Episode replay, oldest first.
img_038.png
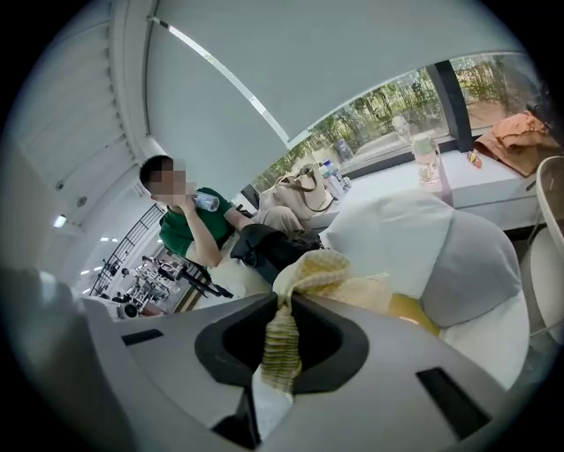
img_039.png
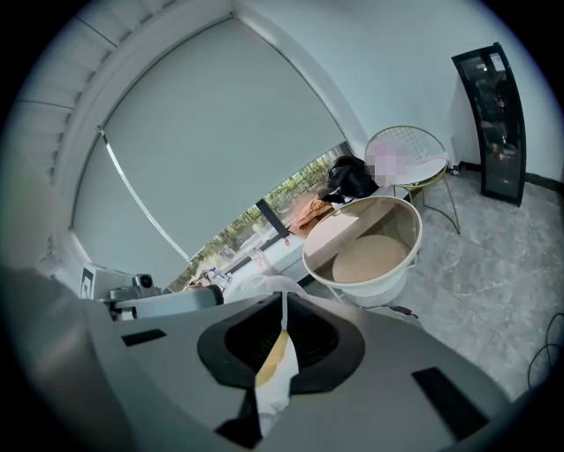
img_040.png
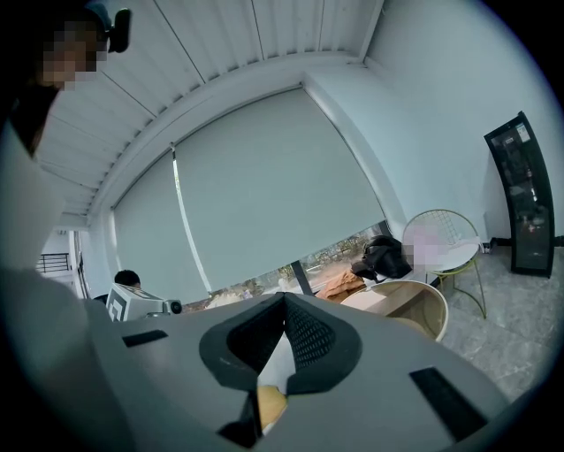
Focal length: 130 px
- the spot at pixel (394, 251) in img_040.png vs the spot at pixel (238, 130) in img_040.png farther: the spot at pixel (238, 130) in img_040.png
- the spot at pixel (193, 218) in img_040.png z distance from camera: 1182 mm
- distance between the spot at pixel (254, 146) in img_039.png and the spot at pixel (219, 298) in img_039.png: 1039 mm
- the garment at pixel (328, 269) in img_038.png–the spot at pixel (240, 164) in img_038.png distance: 1118 mm
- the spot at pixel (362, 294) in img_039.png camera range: 572 mm
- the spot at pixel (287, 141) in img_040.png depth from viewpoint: 1167 mm
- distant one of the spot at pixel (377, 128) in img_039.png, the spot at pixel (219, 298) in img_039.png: the spot at pixel (377, 128) in img_039.png
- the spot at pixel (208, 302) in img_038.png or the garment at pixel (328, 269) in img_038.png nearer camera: the garment at pixel (328, 269) in img_038.png
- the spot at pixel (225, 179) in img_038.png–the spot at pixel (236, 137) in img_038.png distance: 507 mm
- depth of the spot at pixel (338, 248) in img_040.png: 1359 mm
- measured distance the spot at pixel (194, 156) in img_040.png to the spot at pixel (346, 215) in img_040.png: 1696 mm
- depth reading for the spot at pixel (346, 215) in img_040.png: 1061 mm
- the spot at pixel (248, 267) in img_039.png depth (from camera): 1189 mm
